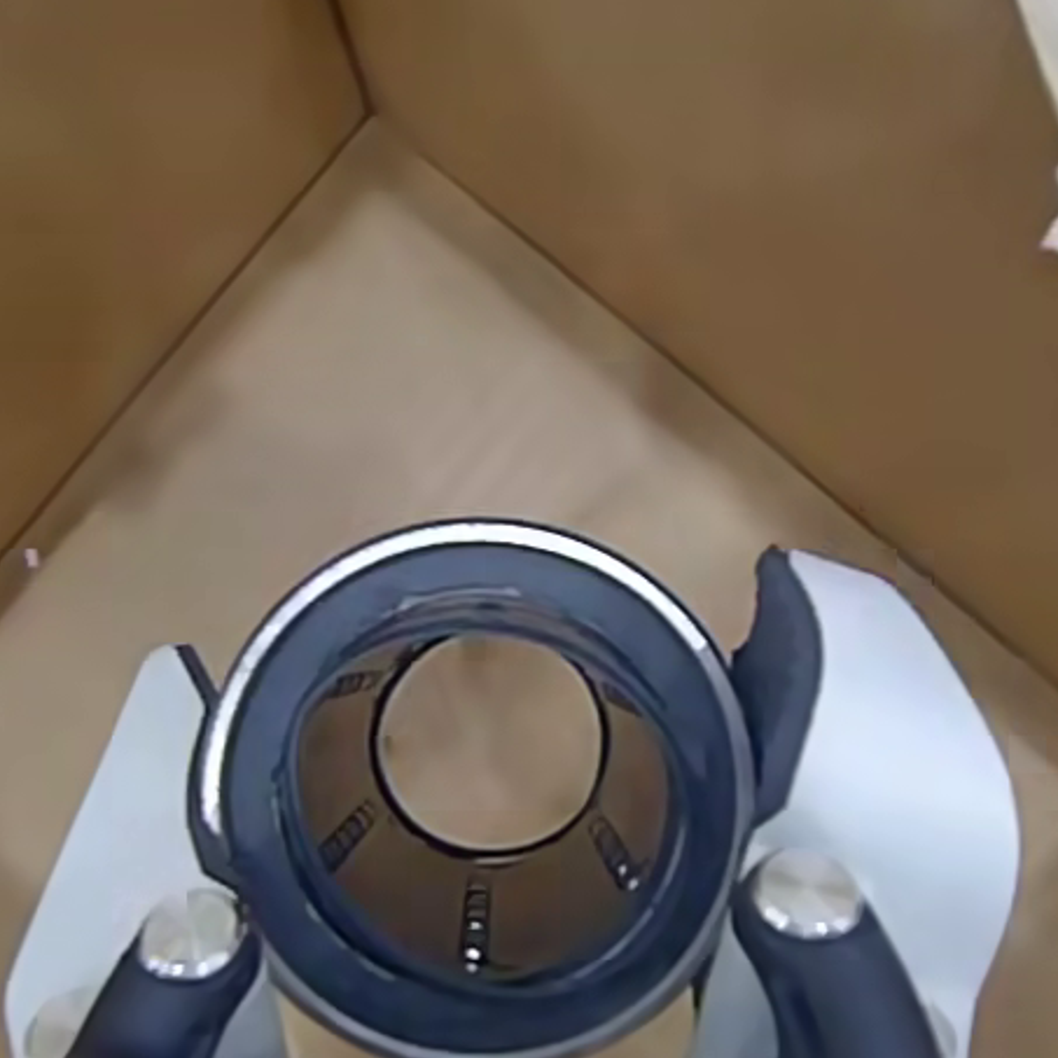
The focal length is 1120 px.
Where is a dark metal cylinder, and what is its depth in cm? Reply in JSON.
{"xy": [262, 811], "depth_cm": 9.8}
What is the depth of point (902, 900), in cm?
8.1
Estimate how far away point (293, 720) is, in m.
0.099
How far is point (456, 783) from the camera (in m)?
0.227
